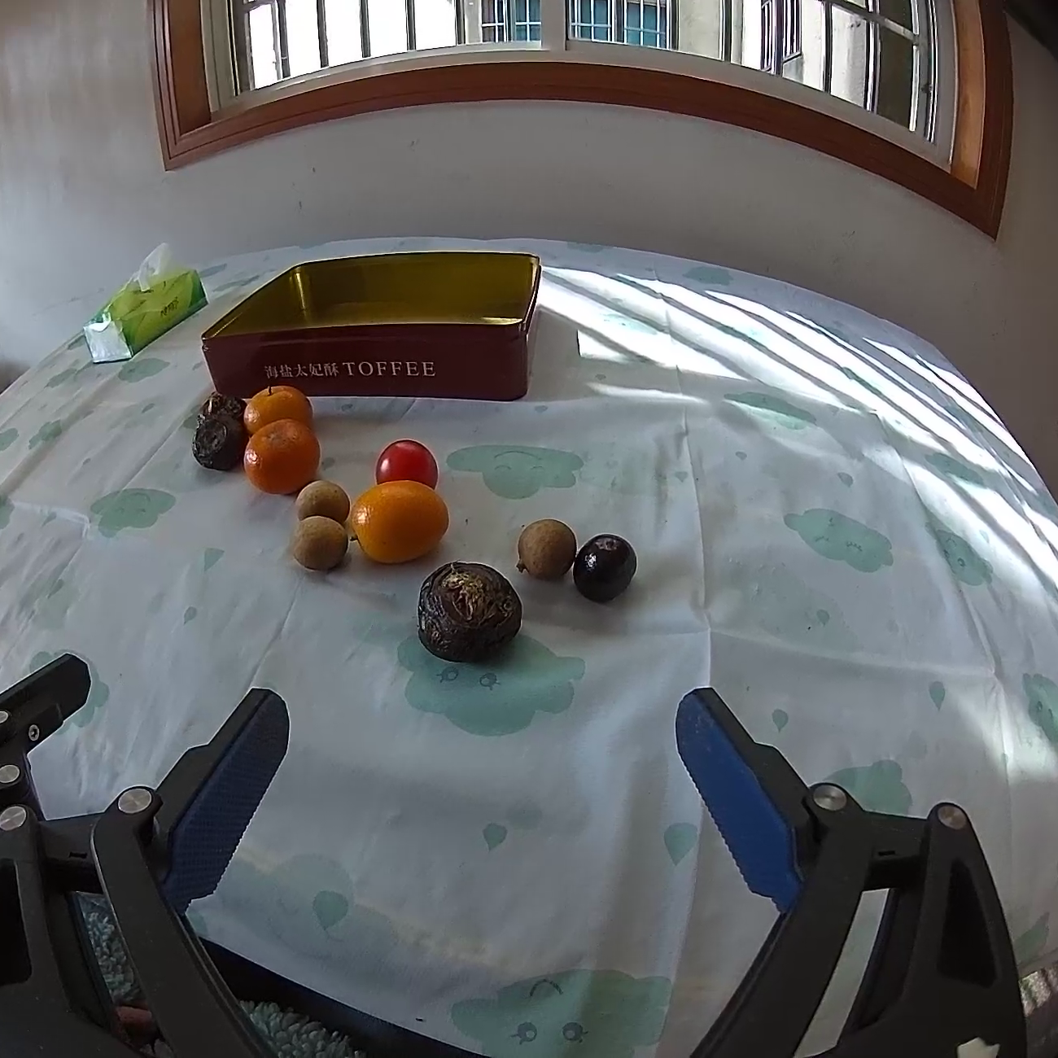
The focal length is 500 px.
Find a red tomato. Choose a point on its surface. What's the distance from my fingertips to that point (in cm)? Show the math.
Where the fingertips would meet: pixel (488, 691), depth ≈ 12.9 cm
Red tomato: pixel (403, 461), depth ≈ 22.7 cm
Forward = object depth - fingertip depth = 22.7 - 12.9 = 9.8 cm
Right of the fingertips ≈ -3.9 cm
Down from the fingertips ≈ -7.9 cm
Distance = √(forward² + right² + down²) = √(9.8² + (-3.9)² + (-7.9)²) = 13.2 cm
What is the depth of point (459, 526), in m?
0.234
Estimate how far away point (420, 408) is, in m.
0.301
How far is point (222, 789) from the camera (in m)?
0.074
